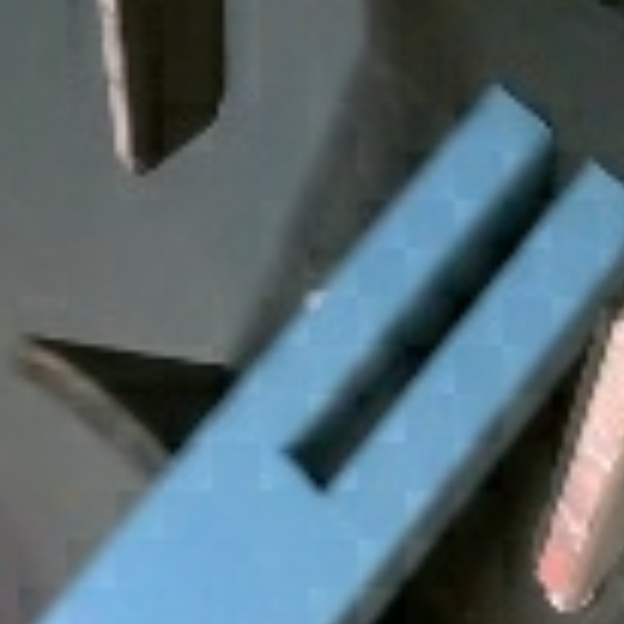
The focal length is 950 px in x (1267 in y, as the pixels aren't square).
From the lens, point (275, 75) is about 25.9 centimetres away.
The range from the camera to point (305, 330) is 18.5 centimetres.
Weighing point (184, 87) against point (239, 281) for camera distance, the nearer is point (184, 87).
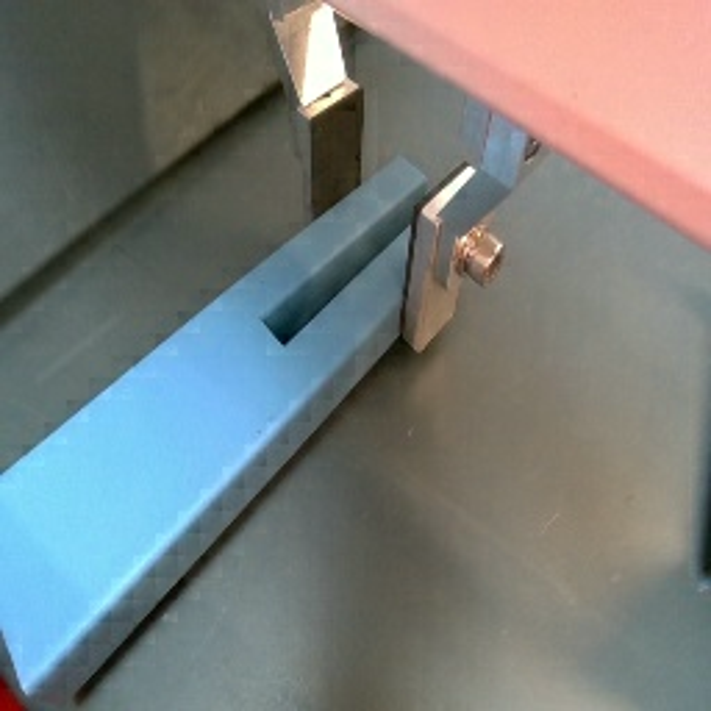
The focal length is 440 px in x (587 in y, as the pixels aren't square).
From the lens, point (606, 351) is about 14.8 centimetres away.
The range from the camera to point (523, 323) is 15.3 centimetres.
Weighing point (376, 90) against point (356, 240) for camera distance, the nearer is point (356, 240).
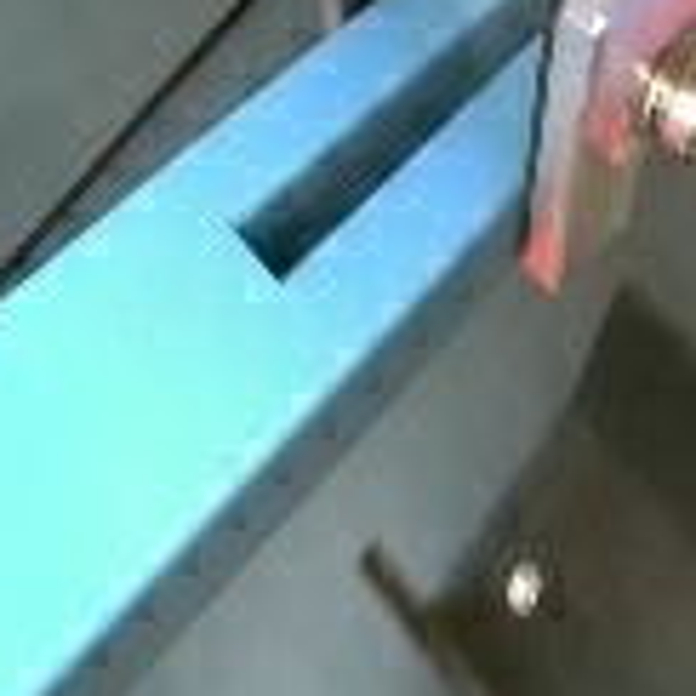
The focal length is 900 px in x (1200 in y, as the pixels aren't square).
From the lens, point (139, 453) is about 11.5 centimetres away.
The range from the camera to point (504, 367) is 32.1 centimetres.
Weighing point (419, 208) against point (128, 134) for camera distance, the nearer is point (419, 208).
